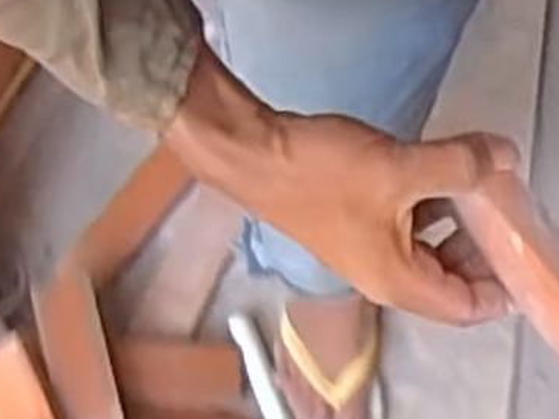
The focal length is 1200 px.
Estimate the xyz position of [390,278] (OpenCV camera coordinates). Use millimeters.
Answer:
(48, 30, 524)

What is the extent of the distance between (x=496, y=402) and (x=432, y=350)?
0.083 meters

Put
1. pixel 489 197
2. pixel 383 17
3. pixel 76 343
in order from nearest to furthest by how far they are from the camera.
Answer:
pixel 489 197, pixel 383 17, pixel 76 343

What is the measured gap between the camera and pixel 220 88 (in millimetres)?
518

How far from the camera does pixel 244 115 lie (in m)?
0.520

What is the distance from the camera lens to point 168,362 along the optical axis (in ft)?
4.113

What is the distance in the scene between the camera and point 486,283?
0.551 metres

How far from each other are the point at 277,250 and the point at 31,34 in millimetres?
458

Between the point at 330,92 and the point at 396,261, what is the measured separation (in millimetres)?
242

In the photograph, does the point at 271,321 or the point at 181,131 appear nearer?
the point at 181,131

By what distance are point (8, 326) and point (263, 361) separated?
266mm

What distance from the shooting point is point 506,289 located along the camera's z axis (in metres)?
0.553

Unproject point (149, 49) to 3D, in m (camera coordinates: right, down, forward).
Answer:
(-0.056, -0.068, 0.507)

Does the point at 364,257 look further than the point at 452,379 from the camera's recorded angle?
No

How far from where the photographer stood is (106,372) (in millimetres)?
1198

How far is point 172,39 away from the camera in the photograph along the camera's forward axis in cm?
51.4

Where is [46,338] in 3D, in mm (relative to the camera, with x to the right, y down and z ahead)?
(-234, 129, 1206)

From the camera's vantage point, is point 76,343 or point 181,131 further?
point 76,343

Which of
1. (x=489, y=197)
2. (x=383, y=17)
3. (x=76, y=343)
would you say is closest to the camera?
(x=489, y=197)

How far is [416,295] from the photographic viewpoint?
53.1 cm

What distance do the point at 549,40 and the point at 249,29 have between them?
793mm

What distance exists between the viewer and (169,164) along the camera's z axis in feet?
4.395

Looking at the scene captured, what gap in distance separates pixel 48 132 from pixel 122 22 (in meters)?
0.863
